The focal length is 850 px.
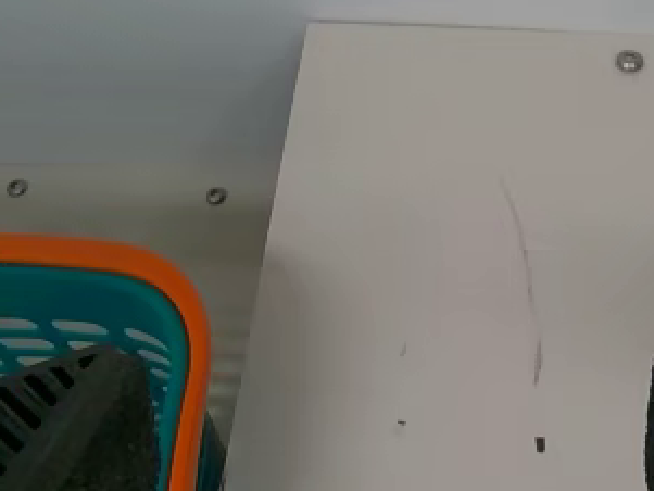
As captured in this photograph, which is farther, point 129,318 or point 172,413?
point 129,318

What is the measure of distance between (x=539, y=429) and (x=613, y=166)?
0.446ft

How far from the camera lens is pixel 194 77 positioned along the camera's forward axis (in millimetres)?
516

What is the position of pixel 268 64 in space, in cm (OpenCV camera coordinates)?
(-3.1, -10.2, 49.6)

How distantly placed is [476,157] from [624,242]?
82 mm

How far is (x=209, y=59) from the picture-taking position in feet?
1.642

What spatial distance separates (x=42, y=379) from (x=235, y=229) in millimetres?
467

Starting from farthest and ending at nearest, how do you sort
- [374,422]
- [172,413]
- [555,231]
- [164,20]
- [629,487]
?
[164,20] → [555,231] → [374,422] → [629,487] → [172,413]

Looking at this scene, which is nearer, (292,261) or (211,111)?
(292,261)

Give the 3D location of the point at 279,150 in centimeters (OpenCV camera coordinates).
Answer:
(-2.9, -6.0, 56.2)

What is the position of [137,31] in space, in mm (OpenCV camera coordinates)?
(-101, -116, 489)

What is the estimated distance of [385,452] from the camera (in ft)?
1.130

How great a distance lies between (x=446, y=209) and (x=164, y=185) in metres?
0.262

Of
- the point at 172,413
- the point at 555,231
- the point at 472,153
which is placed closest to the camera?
the point at 172,413

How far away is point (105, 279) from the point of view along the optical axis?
35.5cm

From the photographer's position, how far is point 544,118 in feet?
1.354

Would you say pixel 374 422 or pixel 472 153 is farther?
pixel 472 153

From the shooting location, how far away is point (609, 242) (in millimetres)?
375

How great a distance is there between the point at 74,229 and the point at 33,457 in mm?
519

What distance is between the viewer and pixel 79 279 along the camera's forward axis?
361 mm

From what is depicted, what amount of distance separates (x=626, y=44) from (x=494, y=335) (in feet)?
0.586

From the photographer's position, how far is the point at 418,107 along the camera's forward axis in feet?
1.399

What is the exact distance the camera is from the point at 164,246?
1.894 feet
